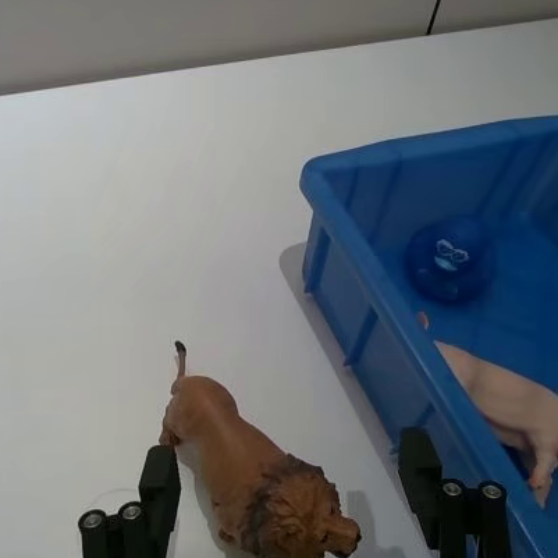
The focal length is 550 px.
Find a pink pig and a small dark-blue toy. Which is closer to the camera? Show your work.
Pink pig: at (529, 418), depth ≈ 22.5 cm
Small dark-blue toy: at (450, 258), depth ≈ 27.0 cm
Depths: 22.5 < 27.0
Closer: pink pig
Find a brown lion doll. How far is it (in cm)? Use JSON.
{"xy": [276, 504], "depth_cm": 16.0}
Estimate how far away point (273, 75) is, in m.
0.422
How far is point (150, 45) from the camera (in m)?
0.395
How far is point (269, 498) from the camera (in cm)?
16.2
